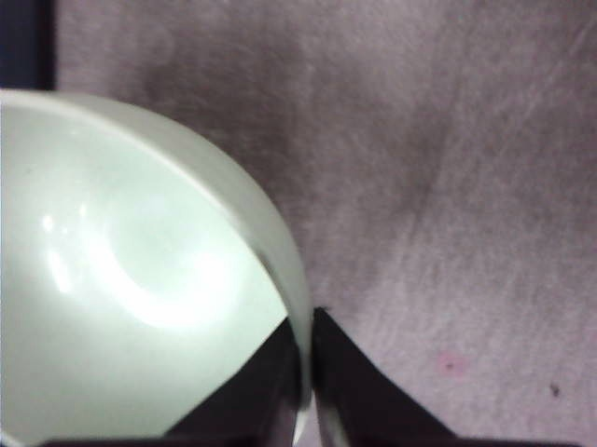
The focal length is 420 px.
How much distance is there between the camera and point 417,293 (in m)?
0.16

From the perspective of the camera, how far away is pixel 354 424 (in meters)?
0.07

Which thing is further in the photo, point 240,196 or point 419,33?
point 419,33

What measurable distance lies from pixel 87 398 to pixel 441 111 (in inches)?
6.28

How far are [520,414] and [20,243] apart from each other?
18.7 centimetres

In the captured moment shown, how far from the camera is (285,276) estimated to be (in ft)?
0.32

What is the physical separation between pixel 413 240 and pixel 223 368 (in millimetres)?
83

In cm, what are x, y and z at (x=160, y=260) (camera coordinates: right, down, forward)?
(-5.4, 1.4, 15.7)

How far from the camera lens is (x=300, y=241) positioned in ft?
0.55

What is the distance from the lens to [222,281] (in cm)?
15.5

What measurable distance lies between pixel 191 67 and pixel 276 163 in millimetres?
52

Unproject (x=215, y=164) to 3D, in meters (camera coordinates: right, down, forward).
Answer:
(-0.022, -0.014, 0.103)

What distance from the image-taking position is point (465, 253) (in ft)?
0.51

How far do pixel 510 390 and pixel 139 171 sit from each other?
0.505ft

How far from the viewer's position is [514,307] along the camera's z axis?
15.4cm

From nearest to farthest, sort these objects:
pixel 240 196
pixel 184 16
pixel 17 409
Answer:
pixel 240 196 → pixel 17 409 → pixel 184 16

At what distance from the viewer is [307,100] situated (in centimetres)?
16.1

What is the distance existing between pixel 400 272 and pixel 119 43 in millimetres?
147

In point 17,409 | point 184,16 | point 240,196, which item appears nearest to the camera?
point 240,196

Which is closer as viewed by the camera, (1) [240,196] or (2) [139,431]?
(1) [240,196]

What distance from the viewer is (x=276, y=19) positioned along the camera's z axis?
160 mm

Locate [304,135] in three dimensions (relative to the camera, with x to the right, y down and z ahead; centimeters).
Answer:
(-0.1, -3.4, 16.3)
